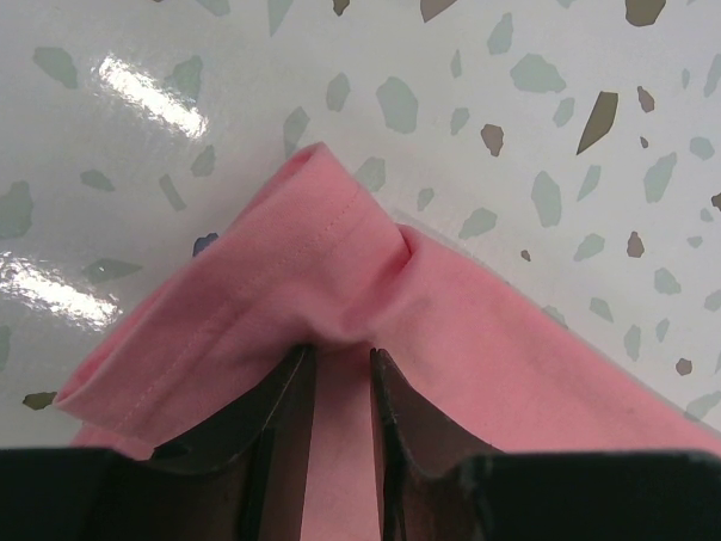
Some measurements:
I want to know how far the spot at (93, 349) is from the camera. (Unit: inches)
It's about 5.3 inches away.
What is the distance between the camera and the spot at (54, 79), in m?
Depth: 0.123 meters.
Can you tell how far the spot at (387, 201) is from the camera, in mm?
Roughly 154 millimeters from the viewpoint.
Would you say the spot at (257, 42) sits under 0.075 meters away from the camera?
no
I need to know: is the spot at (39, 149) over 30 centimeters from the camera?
no
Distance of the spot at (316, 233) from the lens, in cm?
Roughly 13.8 centimeters from the viewpoint.
